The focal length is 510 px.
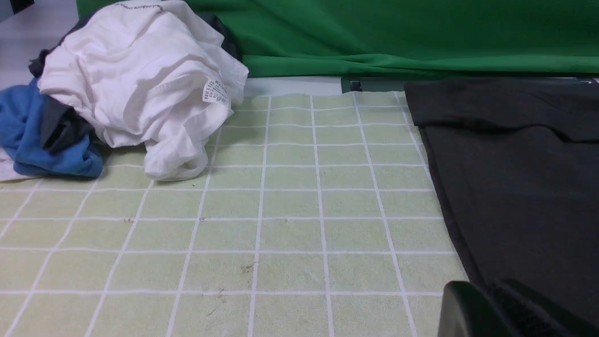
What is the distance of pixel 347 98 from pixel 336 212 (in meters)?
0.221

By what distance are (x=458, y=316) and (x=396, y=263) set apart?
24.8 cm

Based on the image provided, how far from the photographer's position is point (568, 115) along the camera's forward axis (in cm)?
51.6

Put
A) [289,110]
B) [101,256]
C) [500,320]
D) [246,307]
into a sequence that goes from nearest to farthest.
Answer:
[500,320]
[246,307]
[101,256]
[289,110]

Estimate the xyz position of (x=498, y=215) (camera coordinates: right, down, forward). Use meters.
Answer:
(0.148, 0.035, 0.387)

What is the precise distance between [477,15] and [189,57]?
34.4 centimetres

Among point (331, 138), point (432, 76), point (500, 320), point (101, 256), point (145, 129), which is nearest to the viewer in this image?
point (500, 320)

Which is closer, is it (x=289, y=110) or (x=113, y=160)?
(x=113, y=160)

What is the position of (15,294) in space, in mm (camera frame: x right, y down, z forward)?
(-180, 80, 319)

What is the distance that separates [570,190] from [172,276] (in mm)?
304

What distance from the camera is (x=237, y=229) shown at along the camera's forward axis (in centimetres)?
37.7

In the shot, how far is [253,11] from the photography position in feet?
2.025

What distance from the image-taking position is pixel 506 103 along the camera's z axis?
1.718ft

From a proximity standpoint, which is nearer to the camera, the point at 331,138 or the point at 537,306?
the point at 537,306

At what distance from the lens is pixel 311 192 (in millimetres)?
420

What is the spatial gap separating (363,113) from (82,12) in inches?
14.54

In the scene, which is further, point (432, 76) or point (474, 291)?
point (432, 76)

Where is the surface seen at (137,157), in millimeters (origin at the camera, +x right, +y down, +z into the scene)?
(-149, -10, 467)

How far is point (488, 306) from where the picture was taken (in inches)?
3.98

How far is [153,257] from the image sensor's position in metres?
0.349

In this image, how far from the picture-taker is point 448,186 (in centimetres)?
41.9

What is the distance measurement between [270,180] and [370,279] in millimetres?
141

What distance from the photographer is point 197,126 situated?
1.490 feet
